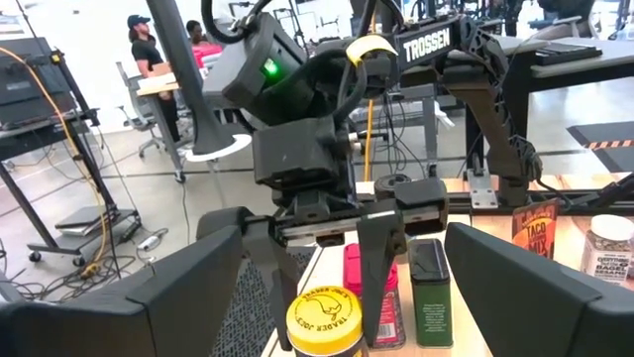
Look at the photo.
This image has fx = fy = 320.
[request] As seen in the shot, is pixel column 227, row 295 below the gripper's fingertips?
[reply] Yes.
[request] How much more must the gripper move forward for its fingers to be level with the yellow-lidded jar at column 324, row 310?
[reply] Around 0.067 m forward.
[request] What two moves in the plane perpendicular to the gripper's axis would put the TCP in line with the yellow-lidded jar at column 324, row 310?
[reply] Go 0.007 m left and 0.091 m down.
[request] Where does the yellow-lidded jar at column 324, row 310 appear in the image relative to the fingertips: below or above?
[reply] The yellow-lidded jar at column 324, row 310 appears below the fingertips in the image.
